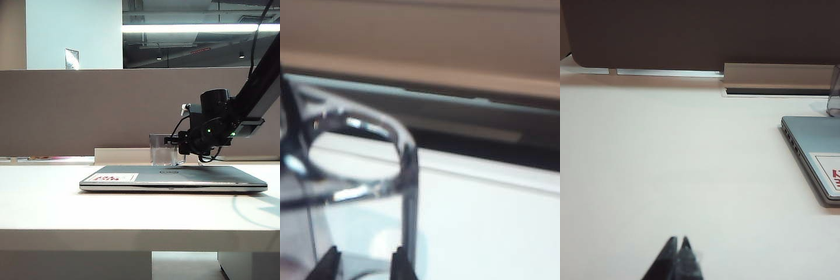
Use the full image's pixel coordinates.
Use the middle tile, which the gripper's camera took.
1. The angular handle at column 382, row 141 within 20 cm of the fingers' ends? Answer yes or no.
yes
